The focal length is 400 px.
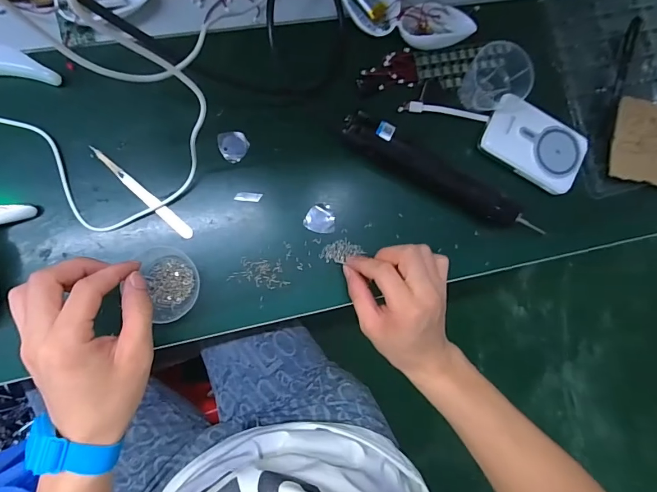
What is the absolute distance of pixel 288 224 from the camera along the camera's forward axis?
1.336ft

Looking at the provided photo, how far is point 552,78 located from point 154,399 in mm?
654

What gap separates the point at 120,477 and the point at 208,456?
12.0cm

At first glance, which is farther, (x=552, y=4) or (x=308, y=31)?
(x=552, y=4)

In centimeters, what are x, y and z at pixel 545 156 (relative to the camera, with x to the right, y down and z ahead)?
(23.1, -9.7, 45.6)

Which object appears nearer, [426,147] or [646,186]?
[426,147]

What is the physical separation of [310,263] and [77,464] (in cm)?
25.1

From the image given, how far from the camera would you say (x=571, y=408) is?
131.2 cm

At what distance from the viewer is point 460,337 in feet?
4.438

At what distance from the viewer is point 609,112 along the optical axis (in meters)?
0.497

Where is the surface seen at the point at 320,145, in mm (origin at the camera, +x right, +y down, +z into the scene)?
(-9, -102, 413)

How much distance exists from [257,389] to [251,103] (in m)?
0.355

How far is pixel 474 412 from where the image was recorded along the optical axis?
0.390 metres

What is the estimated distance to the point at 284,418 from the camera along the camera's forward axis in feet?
1.667

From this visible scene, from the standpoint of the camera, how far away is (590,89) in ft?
1.648

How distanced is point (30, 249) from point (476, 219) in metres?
0.446

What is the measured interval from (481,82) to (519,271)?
97.4 centimetres

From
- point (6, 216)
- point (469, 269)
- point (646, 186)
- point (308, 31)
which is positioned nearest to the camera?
point (6, 216)

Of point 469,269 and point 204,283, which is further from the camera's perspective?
point 469,269

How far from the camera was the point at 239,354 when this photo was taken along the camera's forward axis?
1.747 feet

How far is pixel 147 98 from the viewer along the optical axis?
39.6 centimetres

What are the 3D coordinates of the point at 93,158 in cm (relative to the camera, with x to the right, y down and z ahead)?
(-22.8, -8.5, 37.3)

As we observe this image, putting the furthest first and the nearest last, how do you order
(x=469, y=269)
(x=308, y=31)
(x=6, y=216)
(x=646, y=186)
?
1. (x=646, y=186)
2. (x=469, y=269)
3. (x=308, y=31)
4. (x=6, y=216)
